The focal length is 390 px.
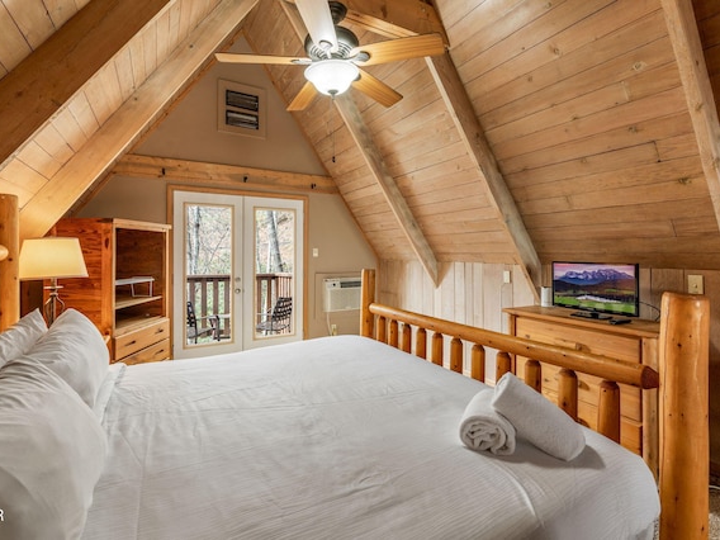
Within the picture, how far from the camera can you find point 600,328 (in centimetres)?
244

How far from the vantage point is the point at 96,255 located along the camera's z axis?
9.17ft

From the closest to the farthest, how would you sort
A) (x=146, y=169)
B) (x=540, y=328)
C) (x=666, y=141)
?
1. (x=666, y=141)
2. (x=540, y=328)
3. (x=146, y=169)

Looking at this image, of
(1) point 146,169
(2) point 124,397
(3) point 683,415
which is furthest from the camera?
(1) point 146,169

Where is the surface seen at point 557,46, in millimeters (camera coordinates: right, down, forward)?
(1100, -1250, 2202)

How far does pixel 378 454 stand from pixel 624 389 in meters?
1.94

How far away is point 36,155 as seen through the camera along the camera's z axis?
215 cm

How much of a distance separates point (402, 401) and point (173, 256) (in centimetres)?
323

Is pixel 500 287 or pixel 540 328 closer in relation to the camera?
pixel 540 328

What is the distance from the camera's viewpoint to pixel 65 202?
2530mm

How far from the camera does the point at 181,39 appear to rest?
2679 millimetres

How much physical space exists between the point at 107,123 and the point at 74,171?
0.40m

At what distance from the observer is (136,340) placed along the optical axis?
3.10m

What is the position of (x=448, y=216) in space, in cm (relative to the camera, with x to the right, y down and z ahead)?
(85, -52, 380)

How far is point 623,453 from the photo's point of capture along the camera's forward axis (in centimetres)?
116

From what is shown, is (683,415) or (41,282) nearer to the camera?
(683,415)

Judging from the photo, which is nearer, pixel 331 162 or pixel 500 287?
pixel 500 287

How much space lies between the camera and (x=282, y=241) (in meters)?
4.56

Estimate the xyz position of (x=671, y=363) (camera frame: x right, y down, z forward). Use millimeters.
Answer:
(927, 278, 1182)

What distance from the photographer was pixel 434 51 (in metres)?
1.95

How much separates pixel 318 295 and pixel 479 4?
333 cm

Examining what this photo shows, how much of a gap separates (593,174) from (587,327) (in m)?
0.99

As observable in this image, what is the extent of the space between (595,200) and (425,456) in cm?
233
